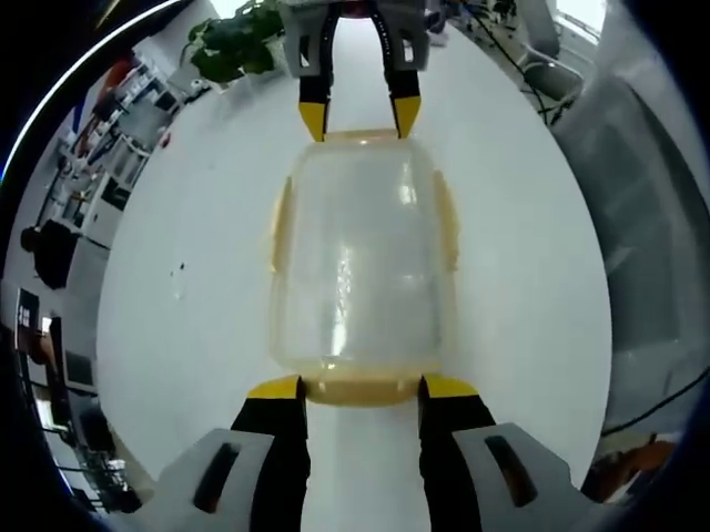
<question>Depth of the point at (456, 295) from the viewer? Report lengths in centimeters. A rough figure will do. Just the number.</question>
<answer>20</answer>
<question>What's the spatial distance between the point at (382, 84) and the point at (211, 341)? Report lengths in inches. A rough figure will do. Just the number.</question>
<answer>19</answer>
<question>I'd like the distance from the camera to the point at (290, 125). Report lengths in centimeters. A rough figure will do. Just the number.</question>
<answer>34</answer>
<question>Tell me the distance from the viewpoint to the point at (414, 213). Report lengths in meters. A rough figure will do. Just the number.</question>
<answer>0.20</answer>
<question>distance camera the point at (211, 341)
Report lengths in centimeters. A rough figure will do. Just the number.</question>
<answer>24</answer>
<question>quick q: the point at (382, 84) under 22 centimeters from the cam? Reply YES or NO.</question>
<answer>NO</answer>
